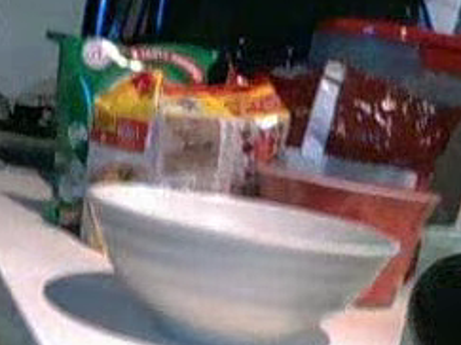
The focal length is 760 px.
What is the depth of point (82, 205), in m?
0.64
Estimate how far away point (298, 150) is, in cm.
63.8
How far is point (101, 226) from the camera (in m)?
0.38
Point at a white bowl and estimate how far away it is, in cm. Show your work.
Location: (239, 272)
Edge pixels: (106, 249), (358, 295)
Size in pixels = sqrt((358 - 106)**2 + (295 - 249)**2) = 256 px
Real size ~ 12.4 cm
Depth = focal length * real size / size in pixels = 760 * 12.4 / 256 = 36.8 cm
